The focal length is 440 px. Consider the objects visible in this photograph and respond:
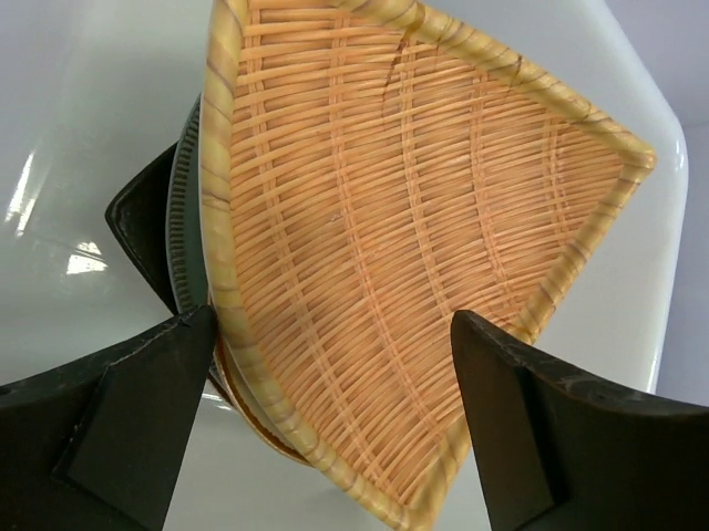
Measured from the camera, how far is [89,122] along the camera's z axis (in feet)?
0.645

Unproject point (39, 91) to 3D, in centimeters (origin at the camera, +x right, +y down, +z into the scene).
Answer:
(-13.1, -7.6, 18.4)

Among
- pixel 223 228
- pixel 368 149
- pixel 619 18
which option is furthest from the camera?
pixel 619 18

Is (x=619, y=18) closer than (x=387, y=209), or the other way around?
(x=387, y=209)

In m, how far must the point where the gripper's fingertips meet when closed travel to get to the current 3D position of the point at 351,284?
0.040

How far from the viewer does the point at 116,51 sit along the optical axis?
0.202 metres

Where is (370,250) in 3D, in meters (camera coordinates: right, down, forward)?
(0.011, -0.008, 0.192)

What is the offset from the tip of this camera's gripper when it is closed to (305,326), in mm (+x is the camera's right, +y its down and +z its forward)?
(-11, 6, 22)

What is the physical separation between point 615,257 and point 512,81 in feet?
0.581

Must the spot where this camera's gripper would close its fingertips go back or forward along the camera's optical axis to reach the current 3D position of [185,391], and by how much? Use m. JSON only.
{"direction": "back", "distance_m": 0.024}

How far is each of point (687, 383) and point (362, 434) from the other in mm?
655

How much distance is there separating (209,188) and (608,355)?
0.917 feet

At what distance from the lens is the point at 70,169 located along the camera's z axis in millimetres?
193

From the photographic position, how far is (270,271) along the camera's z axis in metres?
0.157

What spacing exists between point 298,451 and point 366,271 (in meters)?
0.079

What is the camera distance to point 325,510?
282mm

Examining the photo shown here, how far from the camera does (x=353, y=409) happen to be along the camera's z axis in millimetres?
188

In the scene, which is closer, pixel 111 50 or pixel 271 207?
pixel 271 207

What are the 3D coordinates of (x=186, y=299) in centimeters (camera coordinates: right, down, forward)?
(-5.9, 1.1, 16.1)

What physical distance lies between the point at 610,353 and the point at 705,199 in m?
0.484

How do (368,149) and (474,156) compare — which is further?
(474,156)

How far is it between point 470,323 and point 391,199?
8.3 centimetres

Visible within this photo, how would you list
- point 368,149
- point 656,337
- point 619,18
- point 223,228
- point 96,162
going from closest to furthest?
point 223,228 < point 368,149 < point 96,162 < point 656,337 < point 619,18

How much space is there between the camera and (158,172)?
0.167 meters

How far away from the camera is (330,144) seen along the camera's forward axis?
16.5 cm

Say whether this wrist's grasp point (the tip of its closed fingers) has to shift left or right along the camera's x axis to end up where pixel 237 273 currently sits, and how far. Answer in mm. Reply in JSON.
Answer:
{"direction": "left", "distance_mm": 31}

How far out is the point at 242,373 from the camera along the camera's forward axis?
0.499 feet
